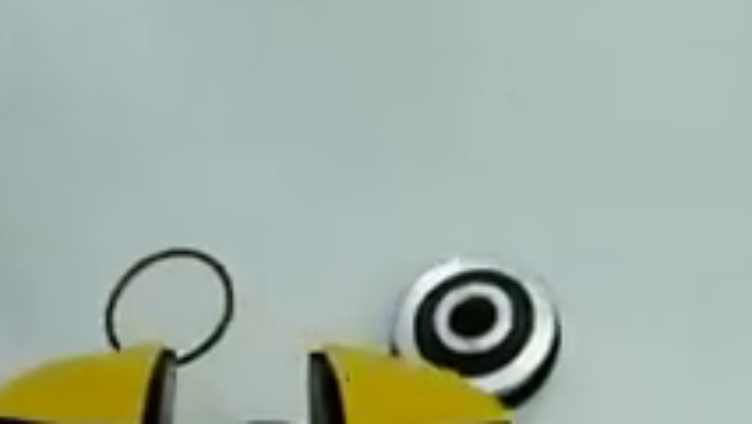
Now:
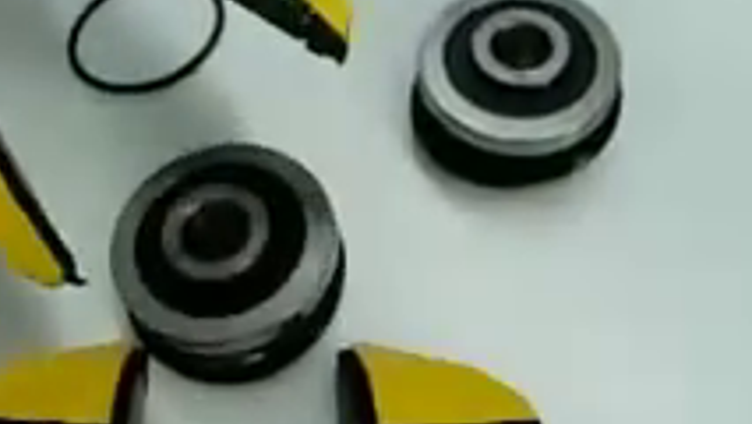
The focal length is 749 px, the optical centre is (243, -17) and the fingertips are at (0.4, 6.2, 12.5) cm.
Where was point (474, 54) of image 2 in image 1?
[437, 329]
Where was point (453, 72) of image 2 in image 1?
[421, 343]
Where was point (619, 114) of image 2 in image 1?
[559, 348]
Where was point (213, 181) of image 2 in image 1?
out of view
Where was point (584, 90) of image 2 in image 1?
[523, 347]
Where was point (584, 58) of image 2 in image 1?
[523, 320]
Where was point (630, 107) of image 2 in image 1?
[571, 328]
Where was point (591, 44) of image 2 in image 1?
[529, 304]
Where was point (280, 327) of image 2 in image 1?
out of view
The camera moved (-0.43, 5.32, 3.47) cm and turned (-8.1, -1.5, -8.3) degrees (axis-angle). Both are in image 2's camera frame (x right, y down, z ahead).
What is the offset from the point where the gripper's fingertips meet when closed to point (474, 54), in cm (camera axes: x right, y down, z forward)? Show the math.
Match in image 1: (437, 329)
Lens distortion: too large to triangulate
Estimated depth ≈ 13.9 cm
Right of the camera = (x - centre x) × depth / focal length = (474 - 243) × 13.9 / 749 = 4.3 cm
Down from the camera = (y - centre y) × depth / focal length = (54 - (-17)) × 13.9 / 749 = 1.3 cm
From the fingertips = (right, down, depth) - fingertips = (4.3, 1.3, 13.9) - (0.4, 6.2, 12.5) = (3.9, -4.9, 1.4) cm
If I closed now, would that point be between the fingertips? no
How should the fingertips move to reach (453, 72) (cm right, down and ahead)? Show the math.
Match in image 1: (421, 343)
Lens distortion: too large to triangulate
Estimated depth ≈ 14.2 cm
Right of the camera = (x - centre x) × depth / focal length = (453 - 243) × 14.2 / 749 = 4.0 cm
Down from the camera = (y - centre y) × depth / focal length = (72 - (-17)) × 14.2 / 749 = 1.7 cm
From the fingertips = (right, down, depth) - fingertips = (4.0, 1.7, 14.2) - (0.4, 6.2, 12.5) = (3.6, -4.5, 1.7) cm
If I closed now, would that point be between the fingertips? no
